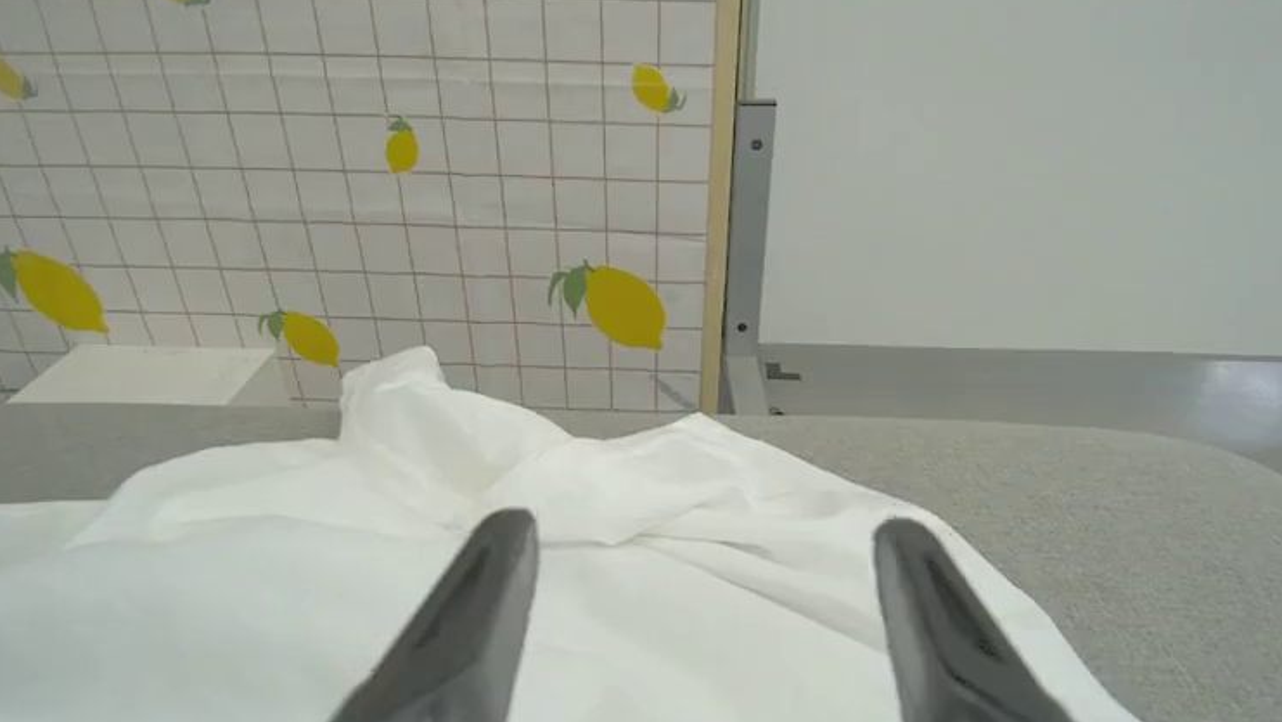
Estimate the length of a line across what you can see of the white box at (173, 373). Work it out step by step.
Real span ≈ 24.4 cm
Opposite edges: (42, 372), (283, 375)
Span in pixels = sqrt((283 - 42)^2 + (375 - 372)^2) = 241 px
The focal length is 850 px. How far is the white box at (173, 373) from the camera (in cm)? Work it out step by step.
Distance = focal length * real span / span in pixels = 850 * 24.4 / 241 = 86.1 cm
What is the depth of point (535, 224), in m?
0.833
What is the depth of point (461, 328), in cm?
89.7
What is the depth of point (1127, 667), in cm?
27.6
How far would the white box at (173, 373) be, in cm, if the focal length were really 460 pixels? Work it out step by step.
Distance = focal length * real span / span in pixels = 460 * 24.4 / 241 = 46.6 cm
